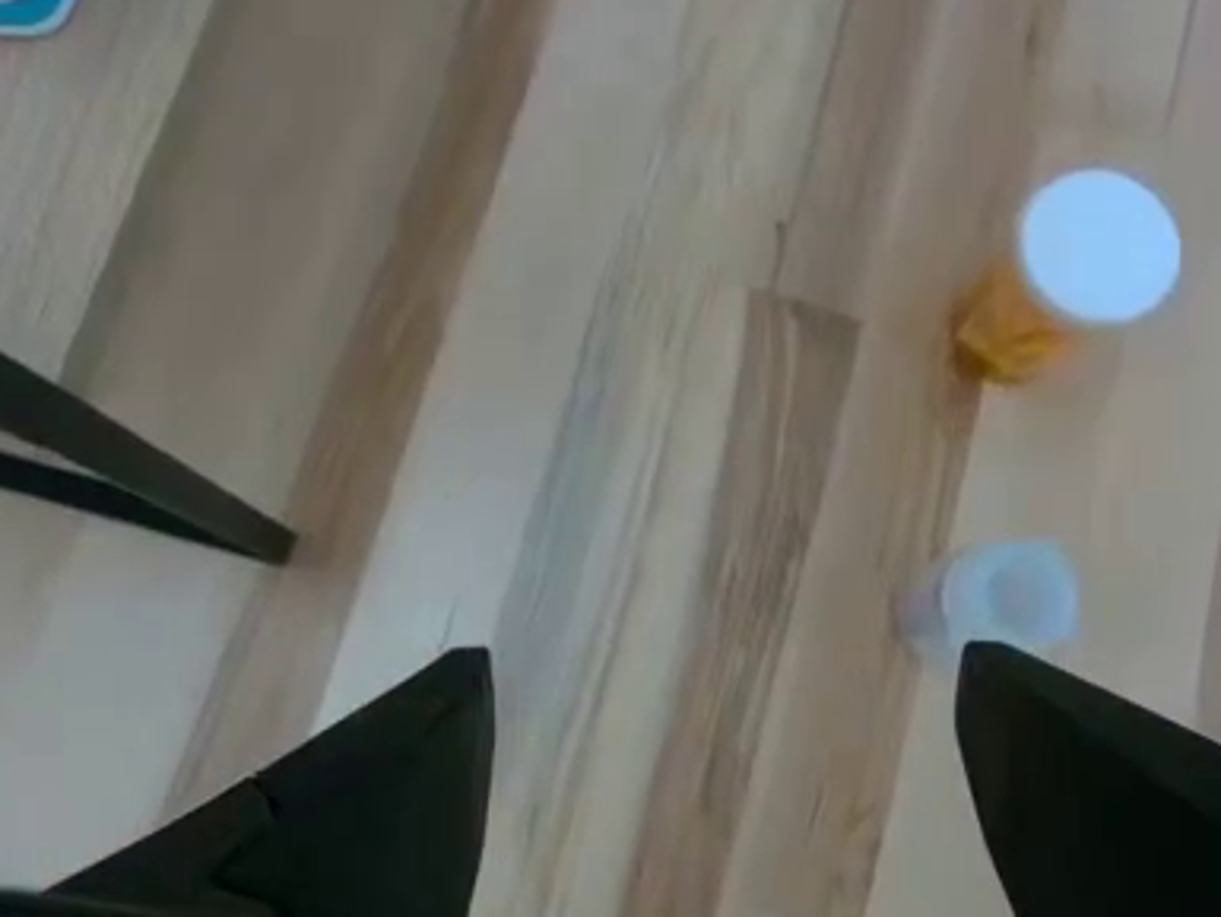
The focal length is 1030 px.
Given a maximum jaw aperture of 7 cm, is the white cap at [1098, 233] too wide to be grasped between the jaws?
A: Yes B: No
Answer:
B: No
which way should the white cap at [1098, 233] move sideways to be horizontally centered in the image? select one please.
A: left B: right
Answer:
A: left
